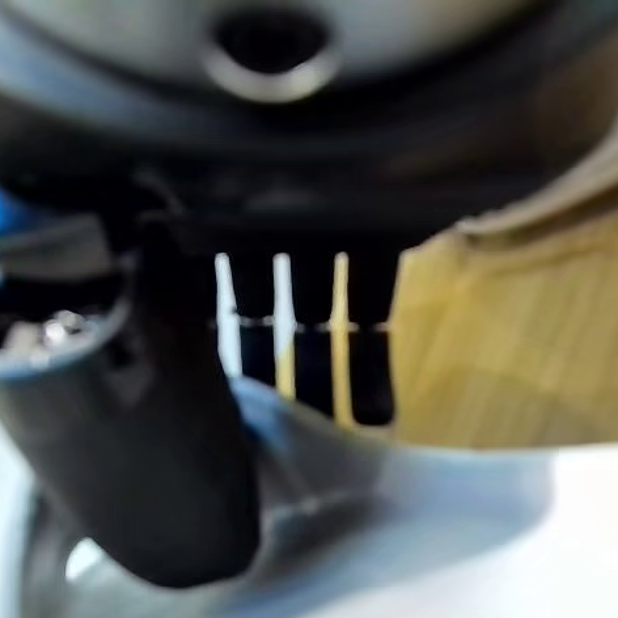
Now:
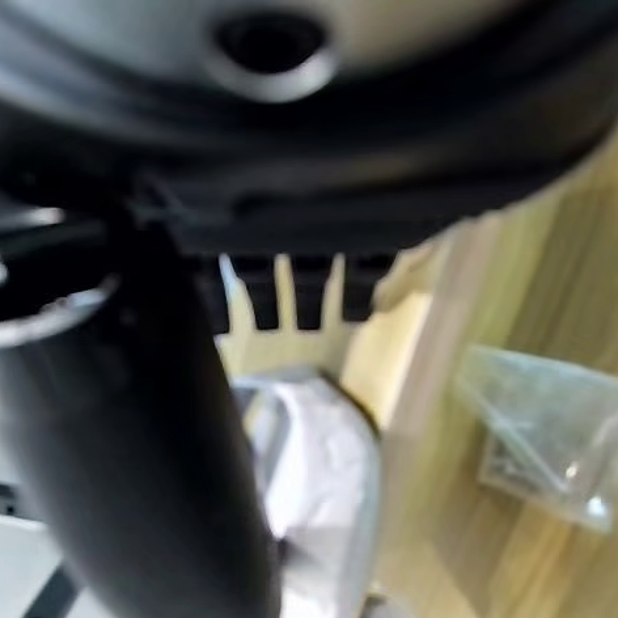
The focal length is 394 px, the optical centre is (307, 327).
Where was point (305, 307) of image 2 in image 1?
moved
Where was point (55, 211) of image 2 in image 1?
moved
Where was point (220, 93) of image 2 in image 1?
on the gripper
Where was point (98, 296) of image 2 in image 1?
moved
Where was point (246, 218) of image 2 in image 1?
on the gripper
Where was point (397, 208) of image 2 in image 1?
on the gripper
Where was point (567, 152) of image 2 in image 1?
on the gripper
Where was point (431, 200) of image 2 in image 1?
on the gripper
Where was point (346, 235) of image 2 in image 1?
on the gripper
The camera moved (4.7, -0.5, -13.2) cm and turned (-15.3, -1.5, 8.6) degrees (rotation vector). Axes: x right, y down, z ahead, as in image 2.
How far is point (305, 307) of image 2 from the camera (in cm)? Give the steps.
Same point in image 1: it moved, so can't triangulate
Depth ≈ 11.9 cm
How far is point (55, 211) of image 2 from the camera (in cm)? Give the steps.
Same point in image 1: it moved, so can't triangulate
Depth ≈ 5.8 cm
